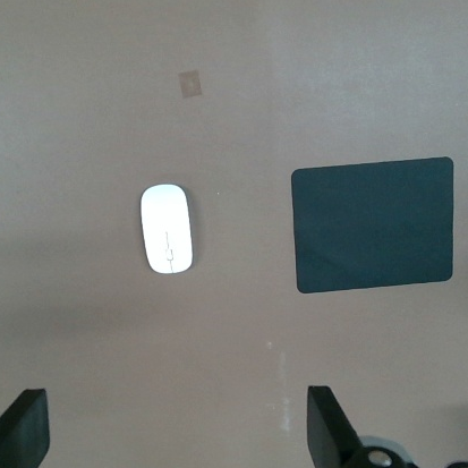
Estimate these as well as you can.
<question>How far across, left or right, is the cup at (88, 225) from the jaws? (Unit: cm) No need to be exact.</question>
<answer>I can't find the cup in this picture.</answer>
